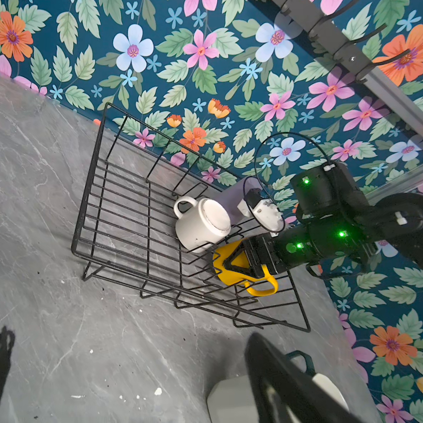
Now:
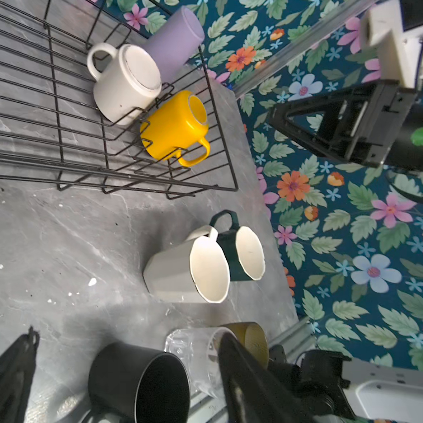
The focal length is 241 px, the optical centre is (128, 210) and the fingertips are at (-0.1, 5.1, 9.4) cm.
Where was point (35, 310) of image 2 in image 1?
[108, 402]
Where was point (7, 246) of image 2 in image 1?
[98, 335]
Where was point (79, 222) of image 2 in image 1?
[153, 329]
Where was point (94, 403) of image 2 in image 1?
out of view
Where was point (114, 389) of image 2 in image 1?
out of view
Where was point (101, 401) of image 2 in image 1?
out of view
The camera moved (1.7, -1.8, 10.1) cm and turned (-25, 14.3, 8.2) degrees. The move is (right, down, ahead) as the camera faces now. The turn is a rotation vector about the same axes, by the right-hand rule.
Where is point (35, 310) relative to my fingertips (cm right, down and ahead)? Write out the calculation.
In image 1: (108, 402)
Lens distortion: small, but non-square pixels can throw off triangulation
Estimated depth: about 28.8 cm
Right of the camera: about -11.1 cm
Down from the camera: about 11.2 cm
Offset = (right, down, depth) - fingertips = (-11.1, 11.2, 28.8) - (-0.1, 5.1, 9.4) = (-11.0, 6.1, 19.4) cm
Between the fingers? no
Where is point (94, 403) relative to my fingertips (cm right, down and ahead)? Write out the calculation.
In image 1: out of view, so can't triangulate
Estimated depth: about 29.0 cm
Right of the camera: about -4.1 cm
Down from the camera: about 21.8 cm
Offset = (right, down, depth) - fingertips = (-4.1, 21.8, 29.0) - (-0.1, 5.1, 9.4) = (-4.0, 16.7, 19.6) cm
Between the fingers? no
